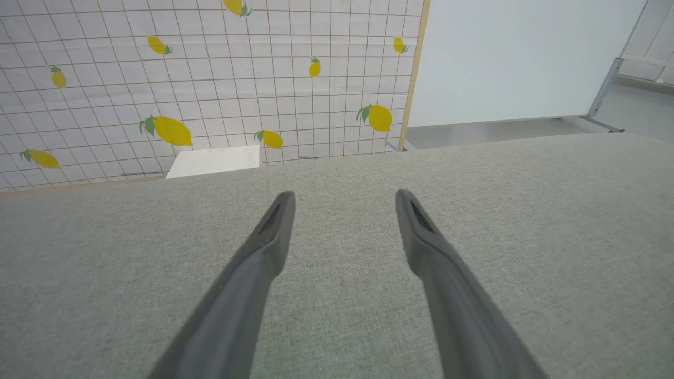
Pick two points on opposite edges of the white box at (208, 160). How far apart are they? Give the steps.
Physical size ≈ 22.5 cm
Opposite edges: (172, 165), (259, 154)
Size in pixels = sqrt((259 - 172)^2 + (165 - 154)^2) = 88 px
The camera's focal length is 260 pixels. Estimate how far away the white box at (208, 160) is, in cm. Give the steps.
Depth = focal length * physical size / size in pixels = 260 * 22.5 / 88 = 66.5 cm
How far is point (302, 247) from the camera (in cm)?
17.7
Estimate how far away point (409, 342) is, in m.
0.13
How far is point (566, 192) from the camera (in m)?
0.24
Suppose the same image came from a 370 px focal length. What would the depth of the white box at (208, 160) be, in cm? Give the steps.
Depth = focal length * physical size / size in pixels = 370 * 22.5 / 88 = 94.6 cm
